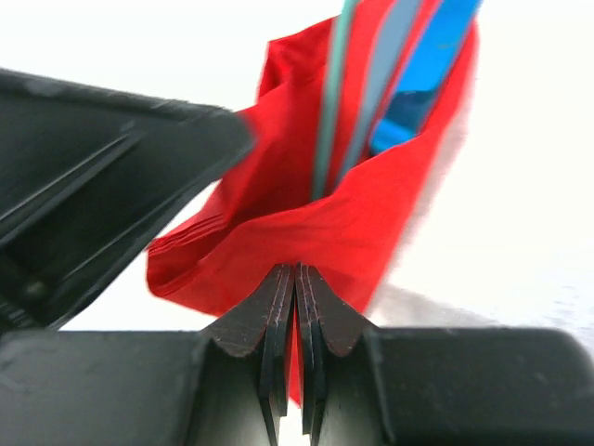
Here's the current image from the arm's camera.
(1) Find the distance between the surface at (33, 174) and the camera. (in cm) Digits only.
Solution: 8.6
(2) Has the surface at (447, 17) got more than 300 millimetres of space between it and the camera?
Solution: No.
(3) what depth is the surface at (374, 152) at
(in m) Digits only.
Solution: 0.176
